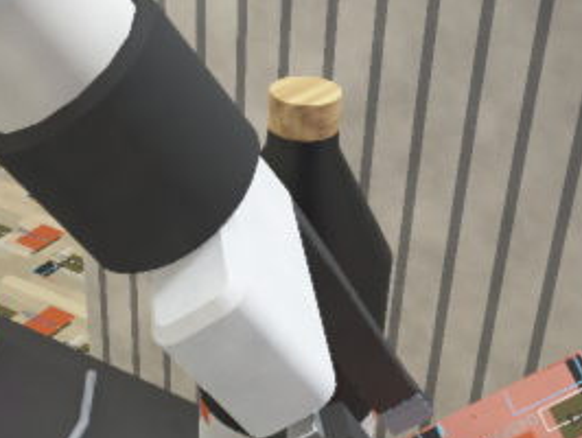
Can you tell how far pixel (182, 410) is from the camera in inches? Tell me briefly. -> Pixel (182, 410) is at a depth of 30.8 inches.
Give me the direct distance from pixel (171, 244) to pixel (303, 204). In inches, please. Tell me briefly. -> Going straight from pixel (171, 244) to pixel (303, 204) covers 6.7 inches.
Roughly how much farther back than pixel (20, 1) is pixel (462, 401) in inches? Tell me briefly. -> Pixel (462, 401) sits deeper in the scene than pixel (20, 1), by 25.2 inches.
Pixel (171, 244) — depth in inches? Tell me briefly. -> Seen from the camera, pixel (171, 244) lies at a depth of 12.5 inches.
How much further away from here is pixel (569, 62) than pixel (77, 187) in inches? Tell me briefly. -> Compared with pixel (77, 187), pixel (569, 62) is farther from the lens by 17.9 inches.
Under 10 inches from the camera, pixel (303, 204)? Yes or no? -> No
